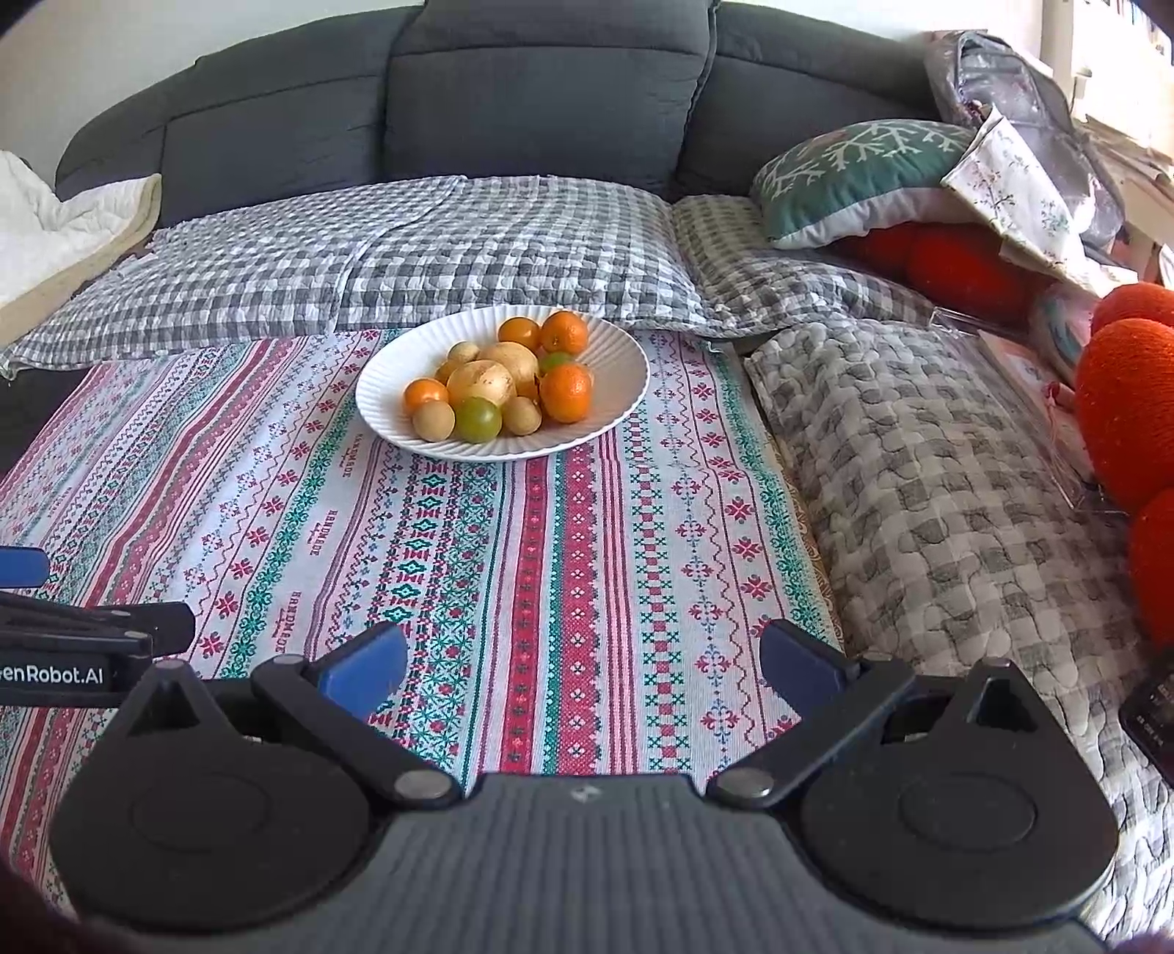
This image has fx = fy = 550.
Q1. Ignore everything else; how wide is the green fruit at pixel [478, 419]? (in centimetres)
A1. Maybe 2.9 cm.

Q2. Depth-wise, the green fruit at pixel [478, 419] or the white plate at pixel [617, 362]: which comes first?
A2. The green fruit.

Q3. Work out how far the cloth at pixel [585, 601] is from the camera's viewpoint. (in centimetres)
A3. About 28.4 cm from the camera.

